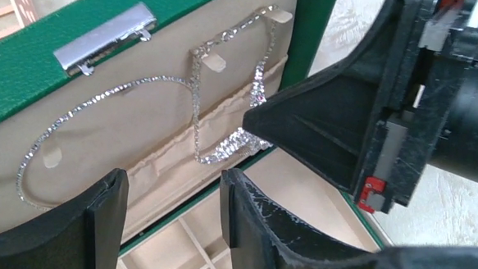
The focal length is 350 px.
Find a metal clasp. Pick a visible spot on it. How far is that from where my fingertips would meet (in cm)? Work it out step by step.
Where the fingertips would meet: pixel (178, 177), depth ≈ 14.8 cm
Metal clasp: pixel (129, 25), depth ≈ 10.8 cm
Forward = object depth - fingertip depth = 10.8 - 14.8 = -4.0 cm
Right of the fingertips ≈ -1.3 cm
Down from the fingertips ≈ -5.3 cm
Distance = sqrt(forward^2 + right^2 + down^2) = sqrt((-4.0)^2 + (-1.3)^2 + (-5.3)^2) = 6.8 cm
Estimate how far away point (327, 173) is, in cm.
18.6
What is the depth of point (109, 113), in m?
0.166
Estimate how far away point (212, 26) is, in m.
0.162
